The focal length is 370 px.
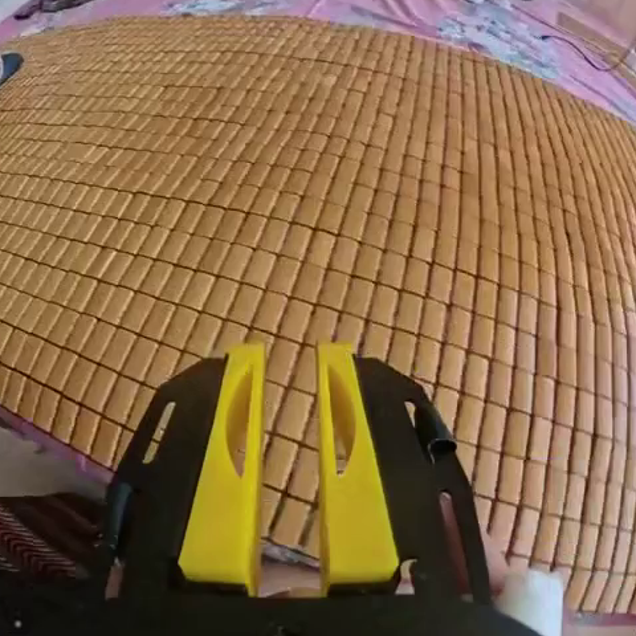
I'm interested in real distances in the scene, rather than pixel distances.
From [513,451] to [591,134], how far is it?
60.3 cm

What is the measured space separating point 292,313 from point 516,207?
0.314 meters

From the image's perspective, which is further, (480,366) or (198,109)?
(198,109)

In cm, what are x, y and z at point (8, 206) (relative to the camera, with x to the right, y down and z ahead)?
(-42.4, -16.5, 39.3)

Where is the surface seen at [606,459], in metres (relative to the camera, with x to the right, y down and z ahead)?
(0.288, 0.131, 0.287)

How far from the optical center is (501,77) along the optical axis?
57.6 centimetres

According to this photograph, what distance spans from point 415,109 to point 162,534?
593 mm

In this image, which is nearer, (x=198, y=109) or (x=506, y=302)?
(x=506, y=302)

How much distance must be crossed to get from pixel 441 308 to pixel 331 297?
10.7 cm

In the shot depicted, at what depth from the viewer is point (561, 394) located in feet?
1.033

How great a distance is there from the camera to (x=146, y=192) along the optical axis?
404 mm

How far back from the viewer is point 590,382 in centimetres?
32.1

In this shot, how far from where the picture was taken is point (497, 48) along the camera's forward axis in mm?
649

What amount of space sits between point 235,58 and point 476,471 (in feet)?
2.283

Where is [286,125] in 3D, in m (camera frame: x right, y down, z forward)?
(-0.039, -0.260, 0.464)

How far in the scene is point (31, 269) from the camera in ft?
1.145

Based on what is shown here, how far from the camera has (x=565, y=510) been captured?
0.877 feet

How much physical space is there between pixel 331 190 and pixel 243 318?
0.601 ft

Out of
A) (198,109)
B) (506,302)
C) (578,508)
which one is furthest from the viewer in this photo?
(198,109)

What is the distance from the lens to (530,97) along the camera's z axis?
55.2 cm

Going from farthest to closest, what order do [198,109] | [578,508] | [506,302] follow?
[198,109]
[506,302]
[578,508]

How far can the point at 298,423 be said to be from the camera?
29.9 cm

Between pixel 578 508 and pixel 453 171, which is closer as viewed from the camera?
pixel 578 508
